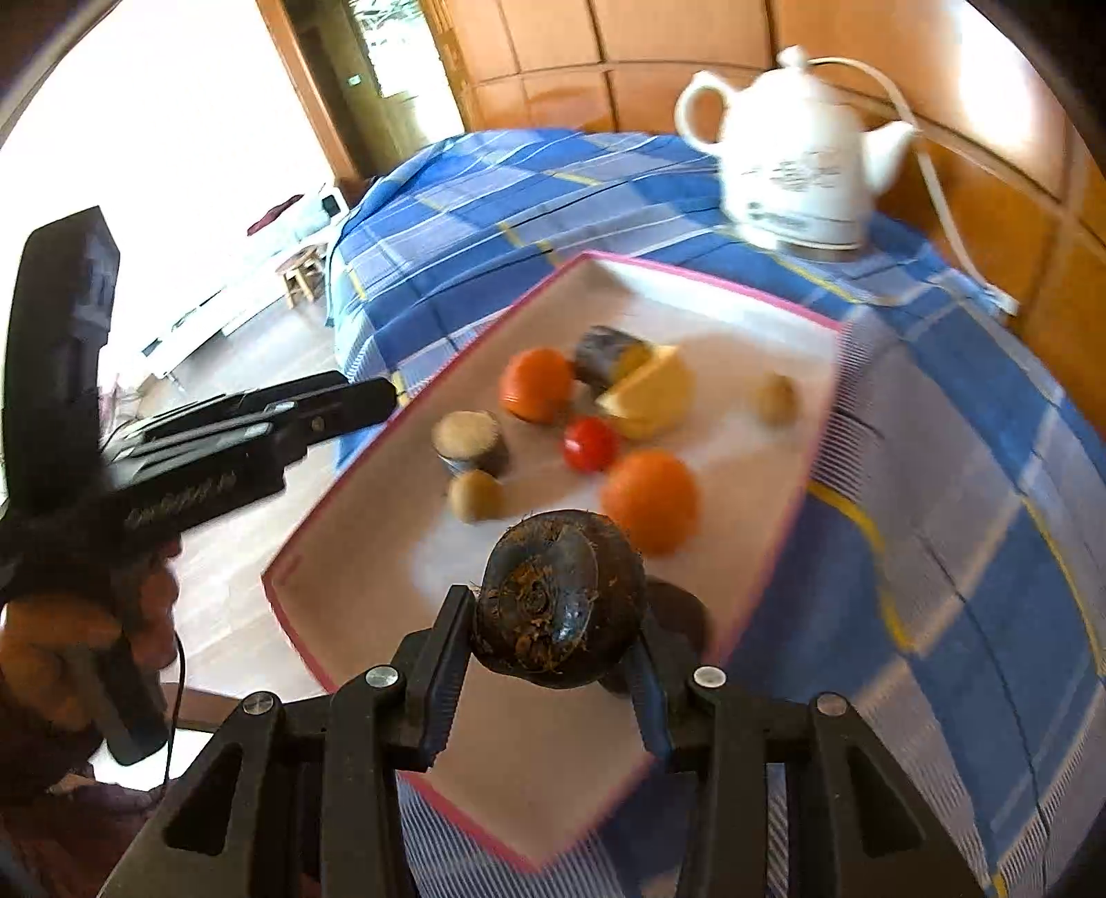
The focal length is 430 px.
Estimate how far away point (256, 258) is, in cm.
156.6
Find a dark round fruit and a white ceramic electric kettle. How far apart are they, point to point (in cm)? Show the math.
Dark round fruit: at (562, 590), depth ≈ 9.7 cm
White ceramic electric kettle: at (800, 173), depth ≈ 21.9 cm
Difference across the image ≈ 33.2 cm
Depth difference = 21.9 − 9.7 = 12.2 cm
Straight-line distance = √(difference across the image² + depth difference²) = √(33.2² + 12.2²) = 35.4 cm
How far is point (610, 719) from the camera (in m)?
0.143
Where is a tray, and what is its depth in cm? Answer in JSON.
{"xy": [536, 765], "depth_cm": 13.8}
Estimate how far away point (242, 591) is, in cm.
85.0
